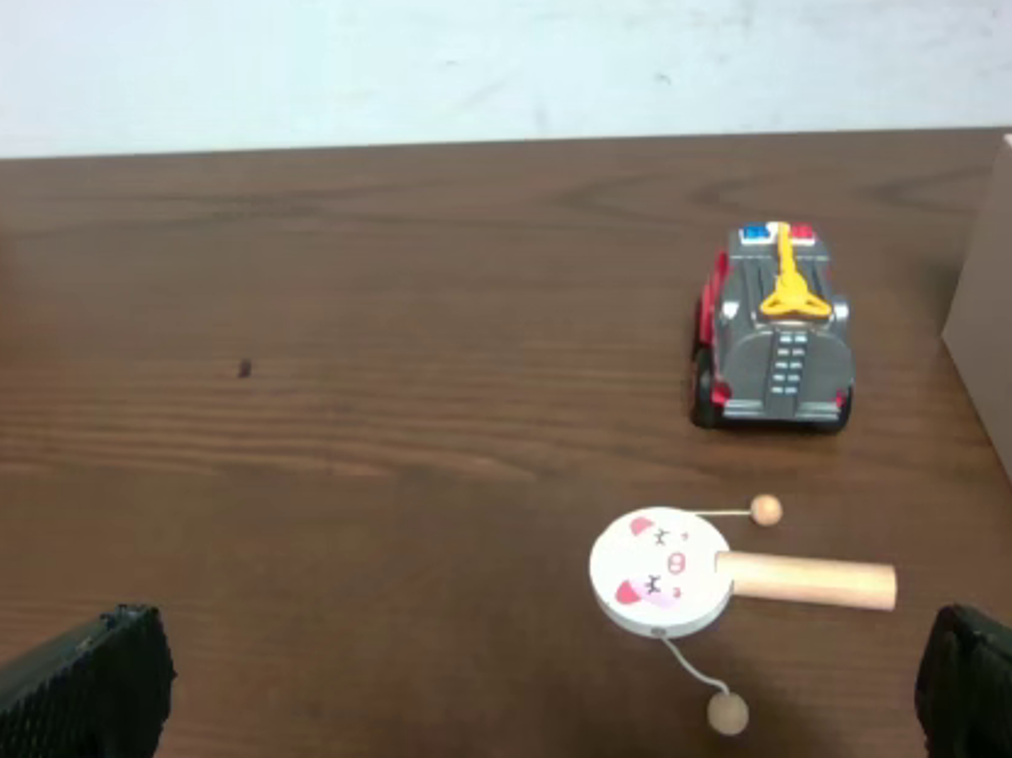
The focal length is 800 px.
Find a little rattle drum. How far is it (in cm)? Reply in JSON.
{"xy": [666, 573], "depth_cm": 27.9}
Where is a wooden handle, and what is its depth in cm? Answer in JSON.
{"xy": [798, 578], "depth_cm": 27.2}
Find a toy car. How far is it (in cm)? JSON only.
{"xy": [771, 340], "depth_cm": 30.4}
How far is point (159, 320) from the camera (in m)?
0.450
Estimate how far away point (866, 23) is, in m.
0.541
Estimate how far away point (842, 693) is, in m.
0.248
